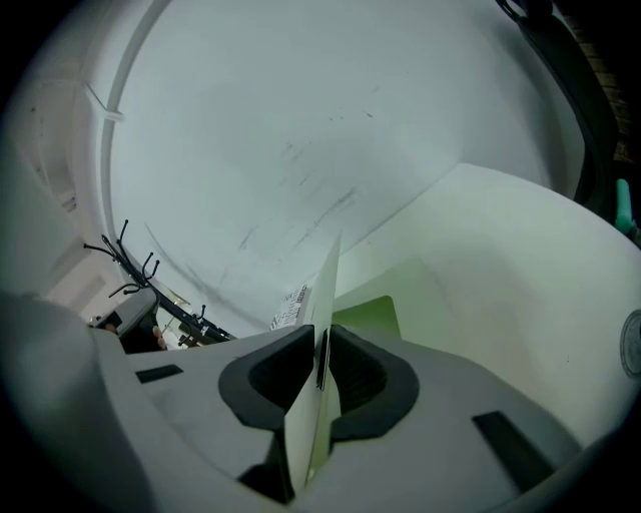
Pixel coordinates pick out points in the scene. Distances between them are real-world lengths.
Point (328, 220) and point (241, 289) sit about 56.1 cm from each other.
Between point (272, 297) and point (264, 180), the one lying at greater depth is point (272, 297).
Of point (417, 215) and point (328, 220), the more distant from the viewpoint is point (328, 220).
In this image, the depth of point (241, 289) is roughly 70.1 cm.
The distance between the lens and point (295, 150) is 35.5 cm.
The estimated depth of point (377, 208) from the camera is 41.7 cm.
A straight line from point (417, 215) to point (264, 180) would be 43.1 cm long.
